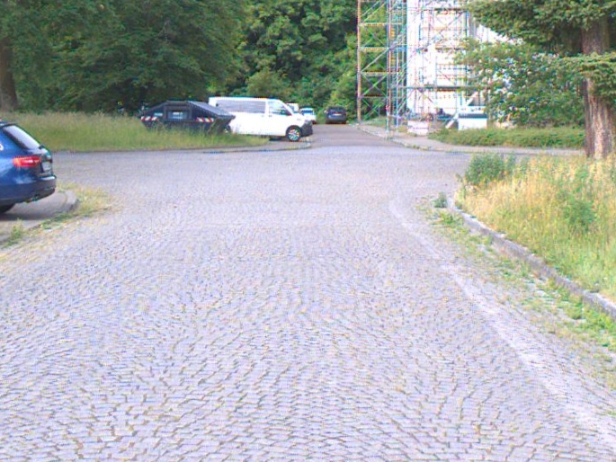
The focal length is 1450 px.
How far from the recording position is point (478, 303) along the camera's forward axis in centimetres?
1210

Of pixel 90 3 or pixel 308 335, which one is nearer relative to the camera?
pixel 308 335

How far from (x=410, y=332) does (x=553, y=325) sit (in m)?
1.35

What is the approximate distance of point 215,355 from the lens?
922 centimetres

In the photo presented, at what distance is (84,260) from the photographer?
50.4ft

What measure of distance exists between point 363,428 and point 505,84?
53324mm

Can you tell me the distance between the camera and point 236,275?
537 inches

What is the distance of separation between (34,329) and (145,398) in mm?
2604

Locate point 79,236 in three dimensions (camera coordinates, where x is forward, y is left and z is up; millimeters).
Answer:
(18547, 2895, -66)

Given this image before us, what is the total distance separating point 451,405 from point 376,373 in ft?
3.21

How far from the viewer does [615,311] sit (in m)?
11.3

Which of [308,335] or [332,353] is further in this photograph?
[308,335]

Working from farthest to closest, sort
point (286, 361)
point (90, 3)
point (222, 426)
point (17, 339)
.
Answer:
point (90, 3) → point (17, 339) → point (286, 361) → point (222, 426)

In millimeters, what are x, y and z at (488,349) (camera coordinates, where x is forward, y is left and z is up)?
(9854, -1217, -755)

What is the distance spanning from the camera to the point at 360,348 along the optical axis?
31.4 feet

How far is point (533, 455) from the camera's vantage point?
259 inches

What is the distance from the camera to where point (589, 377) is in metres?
9.01

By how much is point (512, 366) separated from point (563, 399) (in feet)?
3.20

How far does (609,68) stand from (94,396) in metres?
21.0

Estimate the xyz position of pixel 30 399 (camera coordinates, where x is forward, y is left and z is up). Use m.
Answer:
(7.71, 1.45, -0.84)

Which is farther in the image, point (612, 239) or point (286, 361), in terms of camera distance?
point (612, 239)

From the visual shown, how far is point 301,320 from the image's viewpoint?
10.7 m

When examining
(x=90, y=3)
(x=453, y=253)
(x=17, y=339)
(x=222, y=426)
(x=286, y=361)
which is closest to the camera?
(x=222, y=426)
